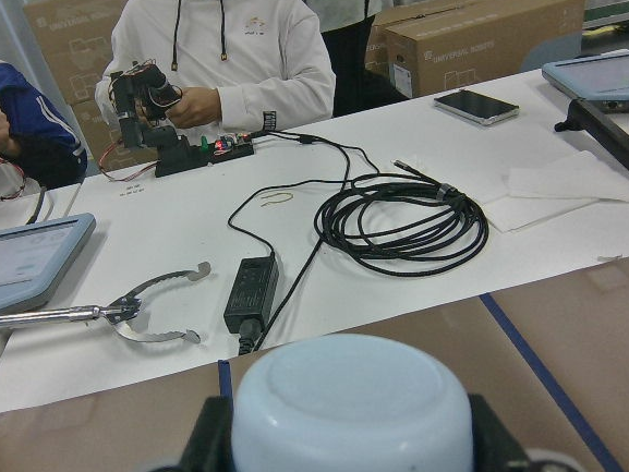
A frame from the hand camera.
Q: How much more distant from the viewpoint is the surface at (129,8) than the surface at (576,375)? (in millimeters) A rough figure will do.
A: Approximately 891 mm
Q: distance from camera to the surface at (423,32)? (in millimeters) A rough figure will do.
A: Approximately 2441 mm
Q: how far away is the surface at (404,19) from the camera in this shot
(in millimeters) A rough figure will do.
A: Approximately 2743 mm
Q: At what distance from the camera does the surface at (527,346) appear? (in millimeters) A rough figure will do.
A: Approximately 400 mm
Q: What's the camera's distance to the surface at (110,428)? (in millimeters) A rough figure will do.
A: Approximately 402 mm
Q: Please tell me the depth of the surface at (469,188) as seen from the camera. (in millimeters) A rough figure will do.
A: Approximately 744 mm
